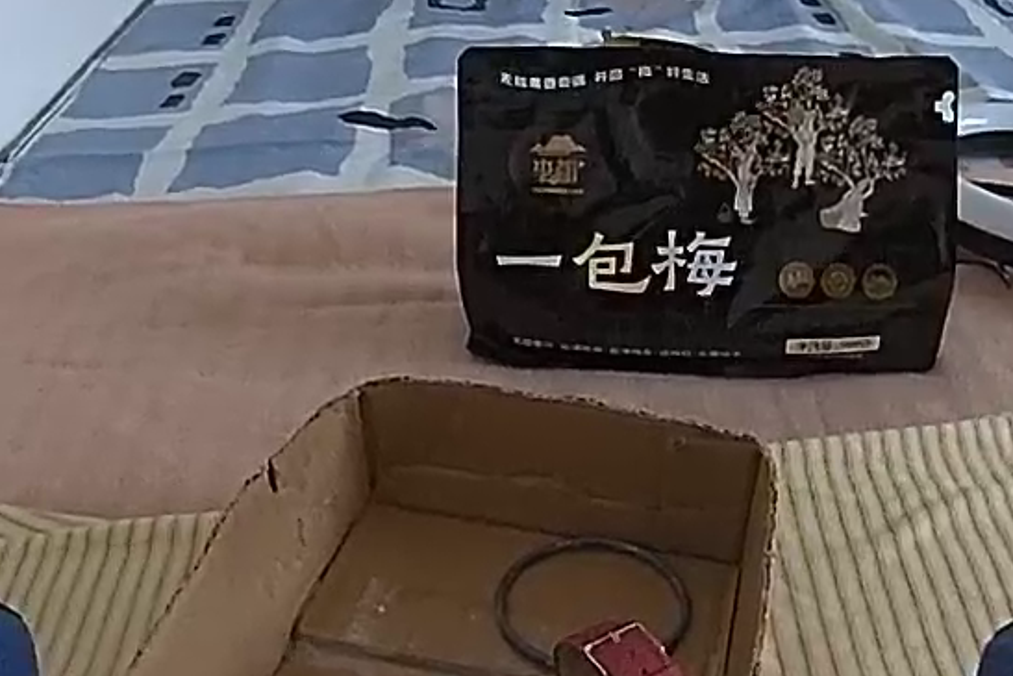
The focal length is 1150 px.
Which image half, left or right, should the arm drop a lid in so it shares a side with the part of the black snack bag at (x=710, y=213)? right
If every pixel's x were replaced by width minus x, which side would the black snack bag at (x=710, y=213) land on, left or right? left
